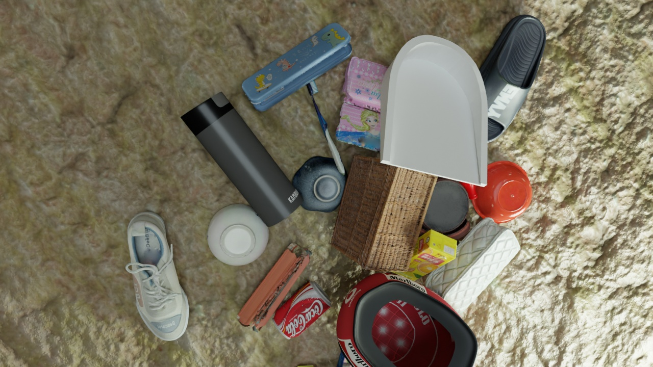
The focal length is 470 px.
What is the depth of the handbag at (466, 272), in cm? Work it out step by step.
Edges: (509, 228), (444, 300)
Physical size across the line of sight ≈ 19.0 cm
Apparent size = √((509 - 444)² + (300 - 228)²) = 97 px
Depth = focal length · physical size / apparent size = 470 · 19.0 / 97 = 92.1 cm
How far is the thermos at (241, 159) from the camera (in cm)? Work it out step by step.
Edges: (201, 103), (289, 215)
Physical size across the line of sight ≈ 24.9 cm
Apparent size = √((289 - 201)² + (215 - 103)²) = 142 px
Depth = focal length · physical size / apparent size = 470 · 24.9 / 142 = 82.4 cm
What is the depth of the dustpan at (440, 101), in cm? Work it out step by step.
Edges: (433, 35), (433, 175)
Physical size across the line of sight ≈ 24.2 cm
Apparent size = 175 - 35 = 140 px
Depth = focal length · physical size / apparent size = 470 · 24.2 / 140 = 81.2 cm
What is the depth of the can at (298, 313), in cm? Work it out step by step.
Edges: (278, 331), (323, 290)
Physical size across the line of sight ≈ 11.3 cm
Apparent size = √((323 - 278)² + (331 - 290)²) = 61 px
Depth = focal length · physical size / apparent size = 470 · 11.3 / 61 = 87.1 cm
